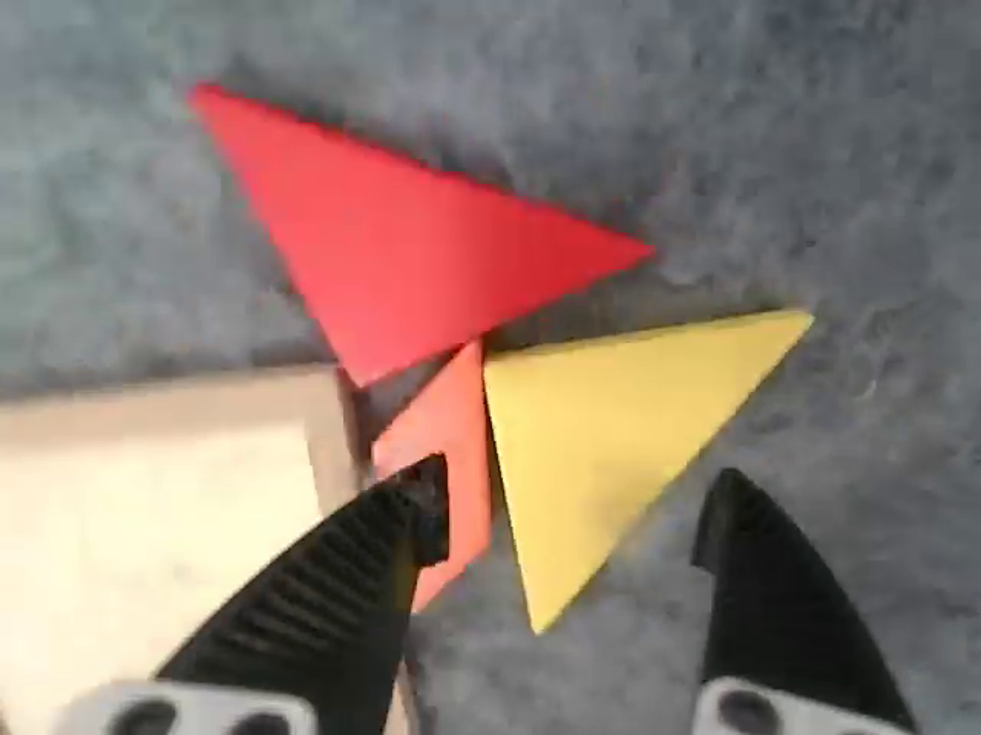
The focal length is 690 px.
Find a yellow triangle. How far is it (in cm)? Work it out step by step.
Location: (613, 415)
Edge pixels: (530, 349), (677, 477)
Size in pixels = sqrt((677 - 530)**2 + (477 - 349)**2) = 195 px
Actual size ~ 4.2 cm
Depth = focal length * actual size / size in pixels = 690 * 4.2 / 195 = 14.9 cm
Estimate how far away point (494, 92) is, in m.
0.140
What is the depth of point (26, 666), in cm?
17.9
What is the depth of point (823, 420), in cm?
15.6
